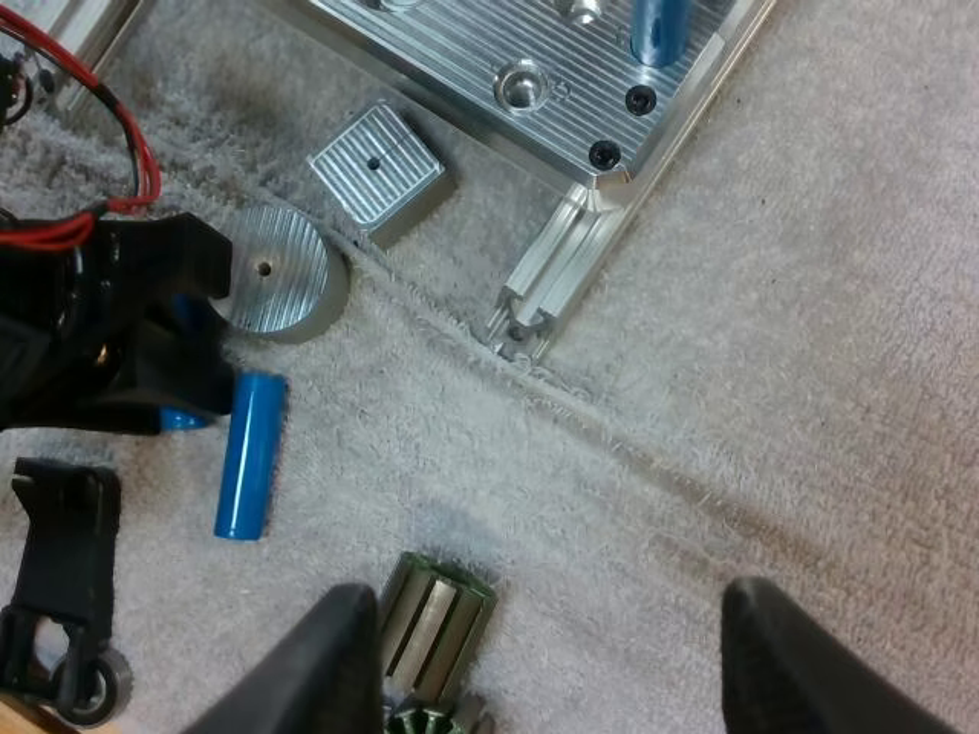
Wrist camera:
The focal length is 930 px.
Moving the round metal disc which way, right or left, would make it more off-centre in the picture? Return JSON. Answer: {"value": "left"}
In photo terms, if a rope tied to the round metal disc is pulled rightwards, does the round metal disc move away from the centre or toward the centre? Return JSON. Answer: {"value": "toward the centre"}
